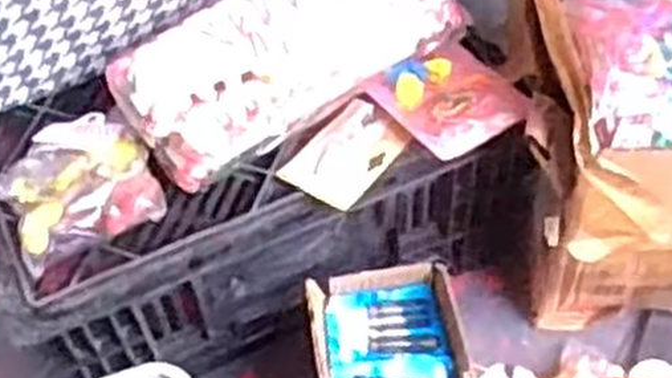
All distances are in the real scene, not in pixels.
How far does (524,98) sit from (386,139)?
0.097m

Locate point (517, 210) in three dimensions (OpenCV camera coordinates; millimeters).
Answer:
(141, 16, 824)

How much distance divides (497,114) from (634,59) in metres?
0.108

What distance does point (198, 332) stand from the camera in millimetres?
778

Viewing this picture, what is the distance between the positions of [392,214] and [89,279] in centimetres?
22.3

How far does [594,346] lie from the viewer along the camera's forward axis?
0.843 metres

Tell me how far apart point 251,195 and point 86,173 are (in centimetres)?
11.3

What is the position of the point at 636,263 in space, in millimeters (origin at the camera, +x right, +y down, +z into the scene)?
(207, 51, 733)

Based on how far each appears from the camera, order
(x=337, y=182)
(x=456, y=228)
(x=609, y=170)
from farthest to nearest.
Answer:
(x=456, y=228) > (x=337, y=182) > (x=609, y=170)

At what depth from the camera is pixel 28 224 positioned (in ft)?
2.195

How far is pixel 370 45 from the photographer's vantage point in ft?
2.284

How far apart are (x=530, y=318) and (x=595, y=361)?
67mm

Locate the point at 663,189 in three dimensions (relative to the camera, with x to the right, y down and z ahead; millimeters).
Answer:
(202, 0, 657)

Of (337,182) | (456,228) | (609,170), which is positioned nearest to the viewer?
(609,170)

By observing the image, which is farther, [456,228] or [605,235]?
[456,228]

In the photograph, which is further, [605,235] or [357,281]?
[357,281]

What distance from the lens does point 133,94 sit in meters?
0.669

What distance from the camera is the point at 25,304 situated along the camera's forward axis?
0.681m

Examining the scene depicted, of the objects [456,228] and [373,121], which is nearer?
[373,121]

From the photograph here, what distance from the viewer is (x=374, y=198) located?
28.70 inches

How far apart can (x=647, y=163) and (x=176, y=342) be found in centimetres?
35.5

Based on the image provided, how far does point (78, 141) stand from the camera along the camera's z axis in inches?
27.66

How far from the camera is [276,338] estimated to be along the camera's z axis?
82.2cm
